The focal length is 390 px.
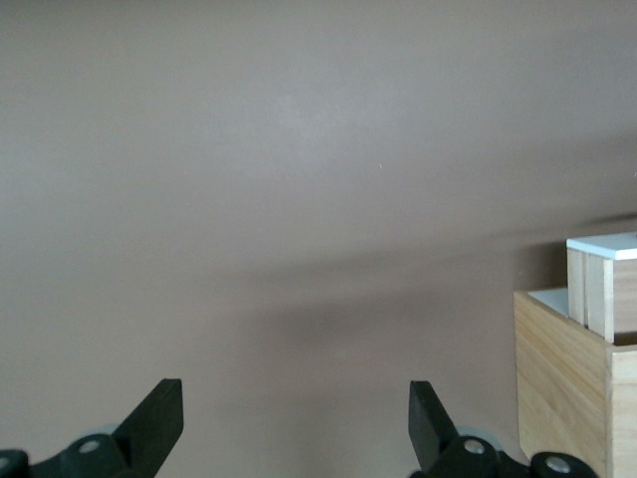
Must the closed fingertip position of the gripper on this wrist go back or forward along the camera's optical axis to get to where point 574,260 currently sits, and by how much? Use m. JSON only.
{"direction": "forward", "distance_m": 0.263}

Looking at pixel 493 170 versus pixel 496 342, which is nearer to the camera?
pixel 493 170

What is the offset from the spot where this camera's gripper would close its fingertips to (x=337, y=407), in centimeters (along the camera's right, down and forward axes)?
(3.6, 19.7, 44.2)

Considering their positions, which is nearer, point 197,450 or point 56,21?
point 56,21

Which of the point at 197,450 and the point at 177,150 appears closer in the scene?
the point at 177,150

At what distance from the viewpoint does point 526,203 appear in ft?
1.770

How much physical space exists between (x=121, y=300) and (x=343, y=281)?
33.9 centimetres

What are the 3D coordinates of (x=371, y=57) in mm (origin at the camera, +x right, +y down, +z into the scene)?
(66, -246, 508)

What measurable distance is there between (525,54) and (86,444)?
601 mm

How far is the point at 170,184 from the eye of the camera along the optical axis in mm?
549

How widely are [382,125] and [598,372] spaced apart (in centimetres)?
37.7

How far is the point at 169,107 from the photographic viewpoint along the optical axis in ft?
1.733

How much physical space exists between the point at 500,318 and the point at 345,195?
0.294m

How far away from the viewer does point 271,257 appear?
0.565 meters

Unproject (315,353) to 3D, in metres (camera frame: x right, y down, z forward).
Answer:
(-0.010, 0.168, 0.590)

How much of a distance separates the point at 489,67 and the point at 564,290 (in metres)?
0.330

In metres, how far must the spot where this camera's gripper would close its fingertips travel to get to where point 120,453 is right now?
0.074

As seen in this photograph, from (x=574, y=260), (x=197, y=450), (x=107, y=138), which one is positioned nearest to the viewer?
(x=574, y=260)

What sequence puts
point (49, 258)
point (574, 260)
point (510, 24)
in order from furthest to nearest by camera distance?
point (49, 258) → point (510, 24) → point (574, 260)

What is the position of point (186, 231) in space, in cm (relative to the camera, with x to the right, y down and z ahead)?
(-19.7, -1.7, 56.1)

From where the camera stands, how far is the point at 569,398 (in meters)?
0.438

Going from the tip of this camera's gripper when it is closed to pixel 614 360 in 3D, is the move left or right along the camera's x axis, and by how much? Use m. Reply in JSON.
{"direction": "right", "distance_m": 0.287}

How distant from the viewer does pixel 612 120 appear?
20.29 inches

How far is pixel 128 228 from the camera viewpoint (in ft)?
1.847

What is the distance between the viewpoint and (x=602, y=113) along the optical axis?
514 mm

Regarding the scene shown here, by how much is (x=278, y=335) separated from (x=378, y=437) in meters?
0.235

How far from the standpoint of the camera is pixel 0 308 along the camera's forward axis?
1.945 feet
